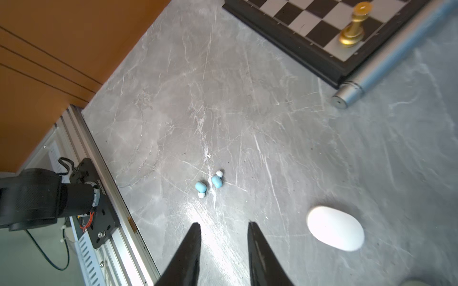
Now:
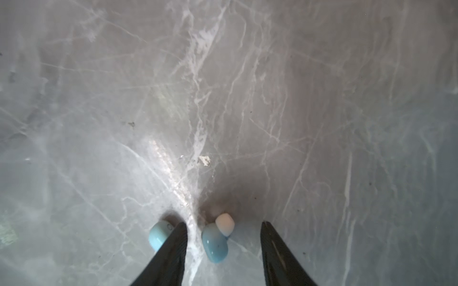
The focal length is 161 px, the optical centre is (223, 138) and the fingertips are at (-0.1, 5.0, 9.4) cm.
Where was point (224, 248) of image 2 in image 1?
[221, 182]
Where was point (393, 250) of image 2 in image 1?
[284, 162]
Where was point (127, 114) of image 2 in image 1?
[183, 151]
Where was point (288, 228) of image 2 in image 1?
[243, 169]
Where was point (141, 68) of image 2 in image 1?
[185, 135]
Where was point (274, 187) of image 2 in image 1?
[233, 156]
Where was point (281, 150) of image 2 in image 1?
[232, 143]
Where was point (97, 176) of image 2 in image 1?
[176, 175]
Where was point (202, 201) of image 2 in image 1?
[211, 170]
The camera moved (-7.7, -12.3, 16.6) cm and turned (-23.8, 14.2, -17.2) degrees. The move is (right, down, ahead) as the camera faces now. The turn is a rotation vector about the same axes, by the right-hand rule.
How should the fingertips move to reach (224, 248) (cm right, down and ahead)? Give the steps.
In image 1: (221, 182)
Lens distortion: small
Without the rotation = (221, 182) rotated by (23.8, -14.2, 17.2) degrees = (178, 106)
Shift in y = 106 − 248 = -142 px
Pixels from centre = 106 − 138 = -32 px
Depth = (focal length × move down − pixels from centre × move ahead) ÷ shift = (161 × (-12.3) − (-32) × 16.6) ÷ (-142) = (-1980.3 − (-531.2)) ÷ (-142) = -1449.1 ÷ (-142) = 10.2 cm
Right of the camera ≈ 0.1 cm
Down from the camera ≈ 6.6 cm
Offset = (right, down, depth) − fingertips = (0.1, 6.6, 10.2) − (-0.1, 5.0, 9.4) = (0.2, 1.6, 0.8) cm
Between the fingers? maybe
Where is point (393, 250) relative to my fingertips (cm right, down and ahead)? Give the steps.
In image 1: (284, 162)
Lens distortion: small
Without the rotation = (284, 162) rotated by (23.8, -14.2, 17.2) degrees = (242, 106)
Shift in x = 242 − 393 = -151 px
Pixels from centre = 242 − 223 = 19 px
Depth = (focal length × move right − pixels from centre × move ahead) ÷ shift = (161 × (-7.7) − 19 × 16.6) ÷ (-151) = (-1239.7 − 315.4) ÷ (-151) = -1555.1 ÷ (-151) = 10.3 cm
Right of the camera ≈ 10.9 cm
Down from the camera ≈ 6.8 cm
Offset = (right, down, depth) − fingertips = (10.9, 6.8, 10.3) − (-0.1, 5.0, 9.4) = (11.0, 1.8, 0.9) cm
Between the fingers? no
